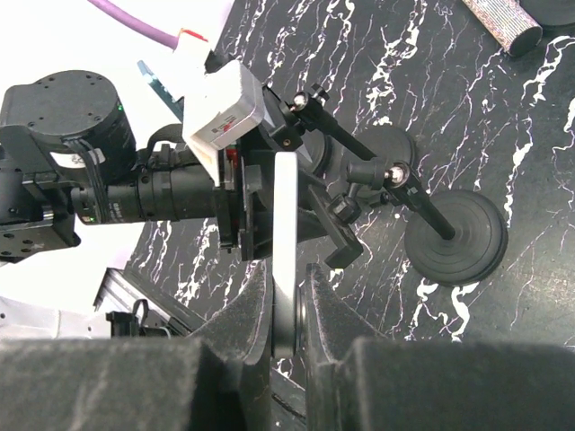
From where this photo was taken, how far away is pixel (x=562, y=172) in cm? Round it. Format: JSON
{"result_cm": 39}
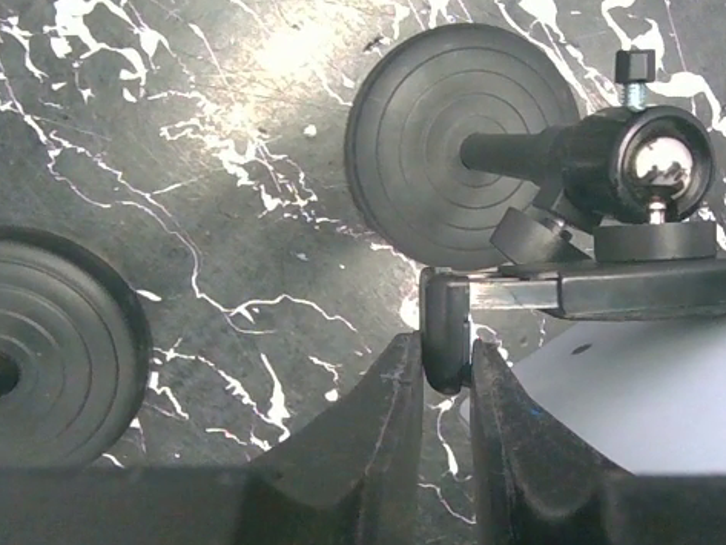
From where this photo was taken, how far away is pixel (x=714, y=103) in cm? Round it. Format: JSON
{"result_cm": 32}
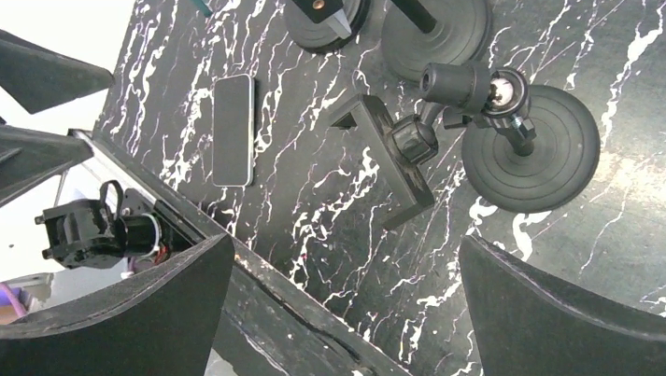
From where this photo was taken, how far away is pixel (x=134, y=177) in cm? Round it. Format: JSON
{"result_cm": 68}
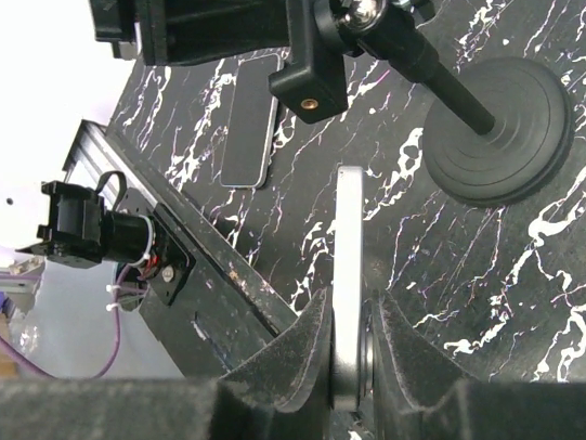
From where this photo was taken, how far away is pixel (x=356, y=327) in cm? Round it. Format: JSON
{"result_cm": 12}
